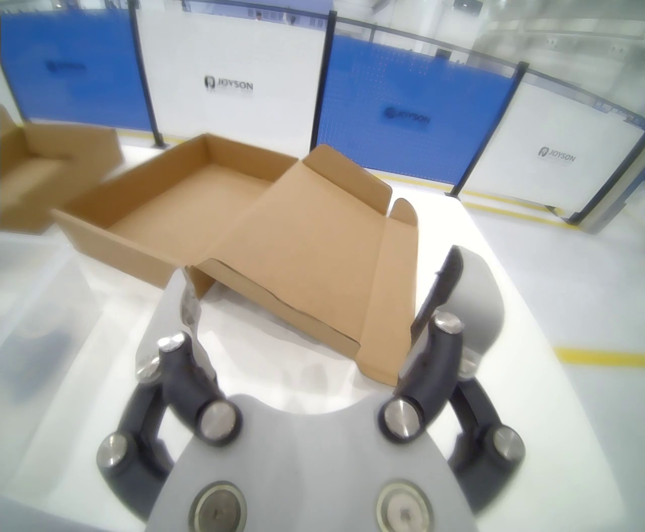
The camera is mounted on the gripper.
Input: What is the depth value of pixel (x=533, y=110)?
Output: roughly 191.4 cm
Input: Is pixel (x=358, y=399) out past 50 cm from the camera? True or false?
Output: false
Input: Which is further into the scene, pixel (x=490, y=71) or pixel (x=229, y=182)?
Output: pixel (x=490, y=71)
